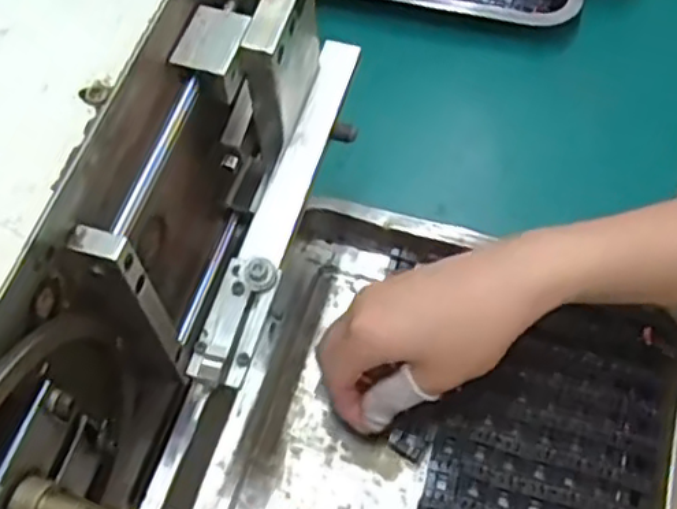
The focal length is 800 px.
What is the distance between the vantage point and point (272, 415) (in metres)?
0.486

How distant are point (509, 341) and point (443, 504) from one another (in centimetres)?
10.8

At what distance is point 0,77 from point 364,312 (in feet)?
0.684

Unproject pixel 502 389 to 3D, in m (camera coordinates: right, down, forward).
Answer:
(0.100, 0.081, 0.483)

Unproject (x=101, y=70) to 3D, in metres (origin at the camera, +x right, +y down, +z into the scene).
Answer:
(-0.089, -0.070, 0.307)

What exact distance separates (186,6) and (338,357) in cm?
20.1

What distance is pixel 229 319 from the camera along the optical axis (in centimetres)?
34.5

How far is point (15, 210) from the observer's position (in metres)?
0.280

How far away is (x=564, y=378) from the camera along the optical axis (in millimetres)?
485

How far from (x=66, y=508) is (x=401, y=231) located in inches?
11.19

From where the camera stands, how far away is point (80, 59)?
1.019 ft

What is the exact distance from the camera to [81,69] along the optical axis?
0.308 metres

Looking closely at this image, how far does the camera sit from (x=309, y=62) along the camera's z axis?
0.407 m

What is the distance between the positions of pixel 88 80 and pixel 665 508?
0.368 metres

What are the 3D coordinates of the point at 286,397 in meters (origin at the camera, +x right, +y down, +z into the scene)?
(-0.031, 0.086, 0.492)

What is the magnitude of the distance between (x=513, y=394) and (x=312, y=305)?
0.138m

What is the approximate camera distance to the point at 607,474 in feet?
1.489

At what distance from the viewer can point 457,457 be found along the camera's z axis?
18.27 inches
